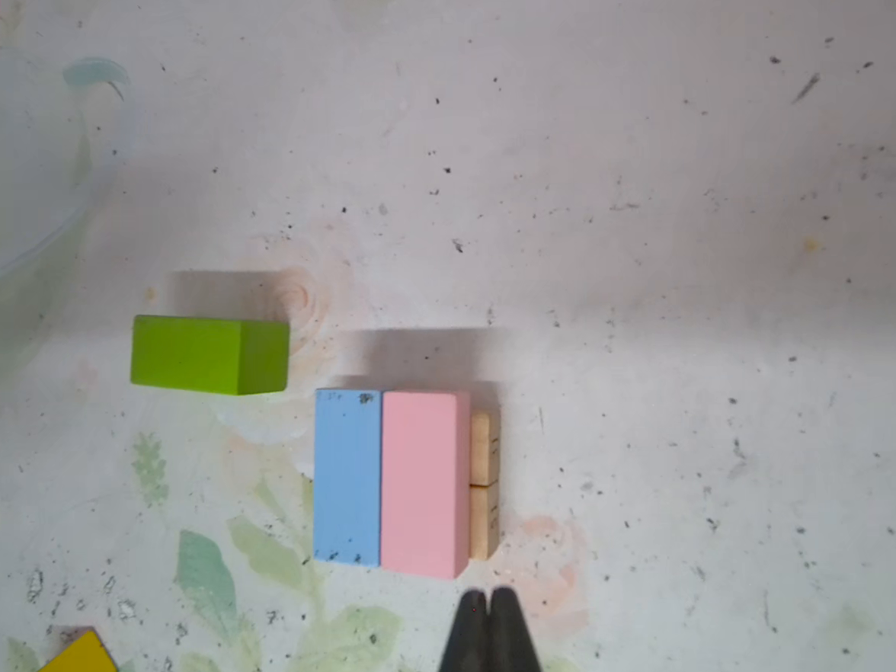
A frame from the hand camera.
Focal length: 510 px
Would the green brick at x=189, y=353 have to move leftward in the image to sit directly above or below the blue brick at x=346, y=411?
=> no
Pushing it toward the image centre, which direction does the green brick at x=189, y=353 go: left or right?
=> right
